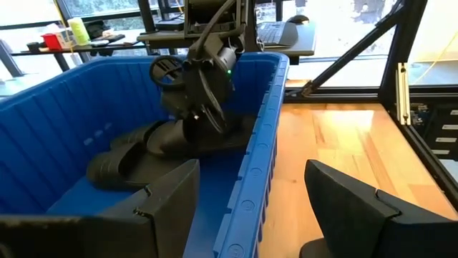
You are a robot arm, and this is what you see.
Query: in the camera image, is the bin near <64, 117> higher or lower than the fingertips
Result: In the camera image, the bin near <64, 117> appears higher than the fingertips.
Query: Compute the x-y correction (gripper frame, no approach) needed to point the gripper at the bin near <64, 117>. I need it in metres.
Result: The gripper should go 0.290 m to the left and 0.054 m down.
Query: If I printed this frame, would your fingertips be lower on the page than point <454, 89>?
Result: Yes.
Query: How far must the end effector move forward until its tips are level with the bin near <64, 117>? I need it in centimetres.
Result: The bin near <64, 117>: 27.1 cm.
